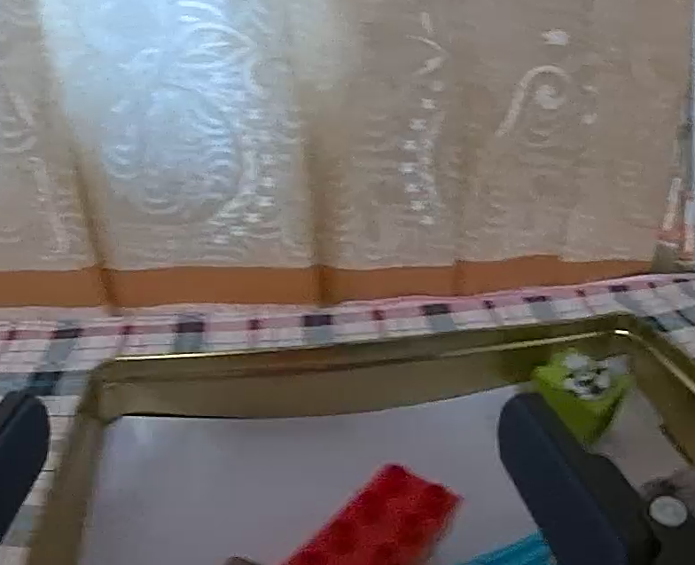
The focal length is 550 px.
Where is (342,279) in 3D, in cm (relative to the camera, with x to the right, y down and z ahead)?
(-0.3, -0.2, 38.9)

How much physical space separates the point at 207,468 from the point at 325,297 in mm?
189

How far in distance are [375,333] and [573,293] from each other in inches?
6.77

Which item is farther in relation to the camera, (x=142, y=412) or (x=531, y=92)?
(x=531, y=92)

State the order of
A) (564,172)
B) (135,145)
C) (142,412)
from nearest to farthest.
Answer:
(142,412) → (135,145) → (564,172)

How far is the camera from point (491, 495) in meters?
0.225

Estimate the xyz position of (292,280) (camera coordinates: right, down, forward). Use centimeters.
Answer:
(-3.8, -0.1, 37.5)

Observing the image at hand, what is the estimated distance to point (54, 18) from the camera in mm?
262

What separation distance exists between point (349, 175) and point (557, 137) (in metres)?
0.150

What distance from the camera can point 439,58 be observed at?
12.46 inches

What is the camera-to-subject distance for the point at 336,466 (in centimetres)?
23.7

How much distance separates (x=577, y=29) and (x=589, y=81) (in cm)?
3.8

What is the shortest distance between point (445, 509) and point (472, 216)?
246mm

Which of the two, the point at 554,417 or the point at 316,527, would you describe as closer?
the point at 554,417

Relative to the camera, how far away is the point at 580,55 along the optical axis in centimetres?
32.4

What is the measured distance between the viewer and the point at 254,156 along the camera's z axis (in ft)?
1.058

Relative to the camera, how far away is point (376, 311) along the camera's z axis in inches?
14.82

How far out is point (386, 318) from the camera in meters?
0.370

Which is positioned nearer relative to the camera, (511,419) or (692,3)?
(511,419)

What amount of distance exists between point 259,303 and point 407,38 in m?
0.204

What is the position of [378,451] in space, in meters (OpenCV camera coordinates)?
(0.016, 0.079, 0.247)

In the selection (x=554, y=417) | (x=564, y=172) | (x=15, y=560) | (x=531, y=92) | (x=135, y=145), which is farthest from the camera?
(x=564, y=172)

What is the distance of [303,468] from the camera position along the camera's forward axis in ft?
0.764
